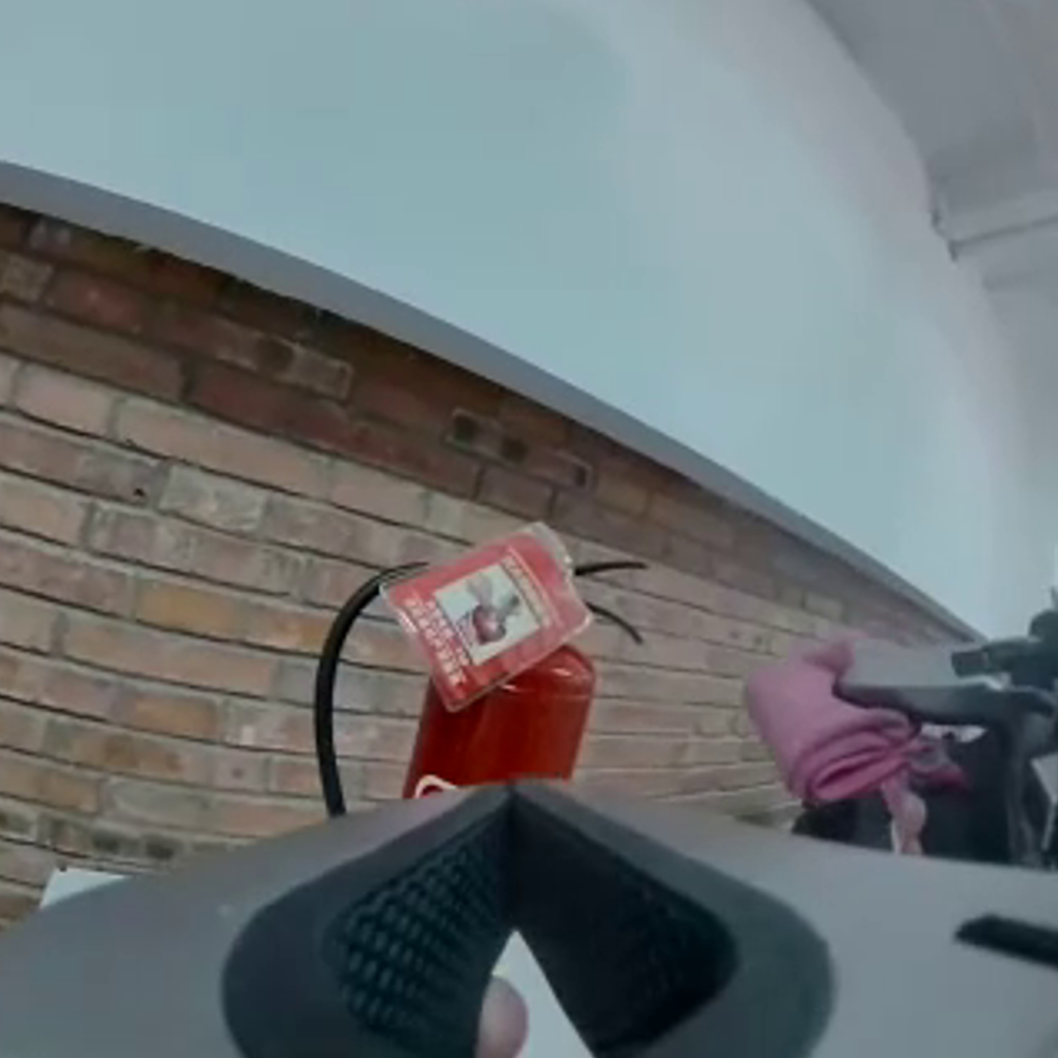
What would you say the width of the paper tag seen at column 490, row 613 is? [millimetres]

88

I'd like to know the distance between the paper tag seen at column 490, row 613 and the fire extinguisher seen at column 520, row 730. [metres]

0.084

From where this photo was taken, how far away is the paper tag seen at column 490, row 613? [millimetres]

338

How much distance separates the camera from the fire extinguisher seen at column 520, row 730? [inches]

13.2

